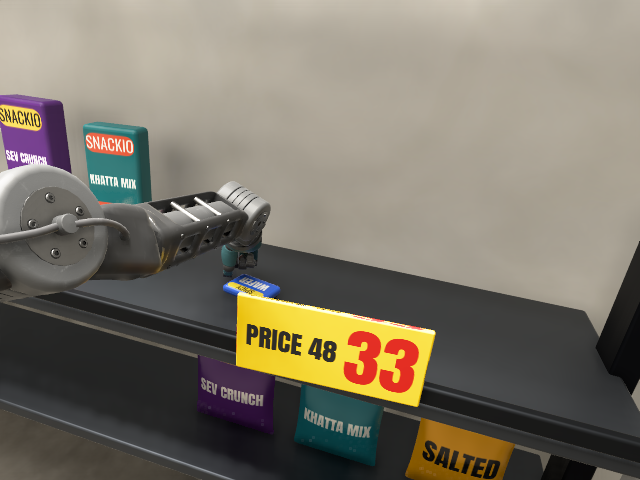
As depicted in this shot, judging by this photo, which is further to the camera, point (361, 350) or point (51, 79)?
point (51, 79)

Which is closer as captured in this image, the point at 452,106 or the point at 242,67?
the point at 452,106

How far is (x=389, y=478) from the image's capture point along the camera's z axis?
0.879 meters

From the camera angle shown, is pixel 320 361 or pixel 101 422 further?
pixel 101 422

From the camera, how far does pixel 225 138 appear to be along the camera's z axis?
1039mm

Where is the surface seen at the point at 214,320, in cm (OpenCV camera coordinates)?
(-17.6, 13.4, 72.4)

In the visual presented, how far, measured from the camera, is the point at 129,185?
3.016 feet

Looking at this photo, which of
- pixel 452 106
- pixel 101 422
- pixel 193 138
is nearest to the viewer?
pixel 452 106

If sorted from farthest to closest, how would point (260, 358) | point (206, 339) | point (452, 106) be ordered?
point (452, 106)
point (206, 339)
point (260, 358)

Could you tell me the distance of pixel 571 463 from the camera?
0.767 meters

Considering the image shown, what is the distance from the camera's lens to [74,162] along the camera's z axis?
3.903 feet

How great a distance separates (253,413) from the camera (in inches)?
36.06

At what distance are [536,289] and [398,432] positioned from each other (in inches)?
17.60

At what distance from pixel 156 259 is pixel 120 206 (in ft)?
0.207

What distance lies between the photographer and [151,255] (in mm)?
429

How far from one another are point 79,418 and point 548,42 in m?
1.212

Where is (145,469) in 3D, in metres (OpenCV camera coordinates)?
(-0.562, 0.738, 1.395)

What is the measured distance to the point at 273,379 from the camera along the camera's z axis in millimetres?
888

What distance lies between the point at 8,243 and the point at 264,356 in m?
0.375

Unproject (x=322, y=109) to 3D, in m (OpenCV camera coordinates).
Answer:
(0.005, -0.286, 0.950)

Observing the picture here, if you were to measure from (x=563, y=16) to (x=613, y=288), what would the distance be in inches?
21.67

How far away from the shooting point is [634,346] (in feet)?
2.180

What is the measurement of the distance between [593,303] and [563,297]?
6.0 cm
